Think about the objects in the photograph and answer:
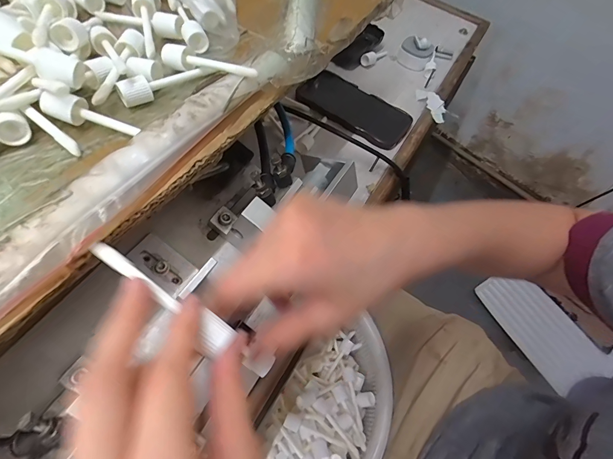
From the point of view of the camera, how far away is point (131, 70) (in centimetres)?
25.1

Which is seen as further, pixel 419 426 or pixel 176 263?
pixel 419 426

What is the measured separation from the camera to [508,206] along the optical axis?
10.98 inches

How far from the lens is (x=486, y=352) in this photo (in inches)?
18.18

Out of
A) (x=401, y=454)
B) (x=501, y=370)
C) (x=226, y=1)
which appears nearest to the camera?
(x=226, y=1)

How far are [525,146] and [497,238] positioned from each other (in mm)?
1237

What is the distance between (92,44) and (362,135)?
324 millimetres

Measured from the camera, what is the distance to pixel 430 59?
572mm

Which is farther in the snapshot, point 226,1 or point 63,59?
point 226,1

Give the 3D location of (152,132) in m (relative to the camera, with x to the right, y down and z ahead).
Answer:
(-0.099, -0.063, 0.215)

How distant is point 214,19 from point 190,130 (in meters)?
0.142

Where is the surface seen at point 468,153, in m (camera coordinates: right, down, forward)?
(0.701, -0.328, 1.447)

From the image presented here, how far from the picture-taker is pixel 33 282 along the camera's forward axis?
6.61 inches

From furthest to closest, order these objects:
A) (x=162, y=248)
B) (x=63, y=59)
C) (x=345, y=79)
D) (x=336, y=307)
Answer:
1. (x=345, y=79)
2. (x=162, y=248)
3. (x=63, y=59)
4. (x=336, y=307)

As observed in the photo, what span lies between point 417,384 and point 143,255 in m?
0.373

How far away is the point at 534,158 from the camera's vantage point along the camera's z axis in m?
1.237

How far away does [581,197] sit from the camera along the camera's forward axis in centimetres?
117.8

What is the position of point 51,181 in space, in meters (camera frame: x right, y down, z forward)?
(-0.157, -0.030, 0.206)

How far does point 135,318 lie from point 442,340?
431 mm

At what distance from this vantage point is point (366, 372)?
0.510 m

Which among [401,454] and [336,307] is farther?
[401,454]

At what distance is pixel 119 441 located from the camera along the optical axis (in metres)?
0.106

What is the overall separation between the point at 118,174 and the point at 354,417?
17.02 inches
